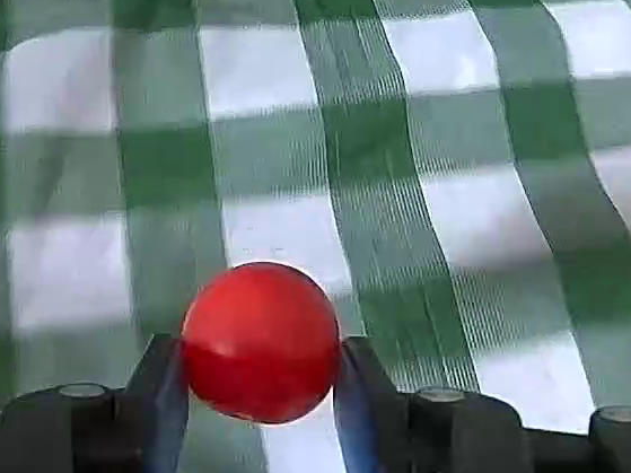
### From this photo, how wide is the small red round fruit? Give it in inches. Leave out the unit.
1.1

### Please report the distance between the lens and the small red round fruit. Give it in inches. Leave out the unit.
5.4

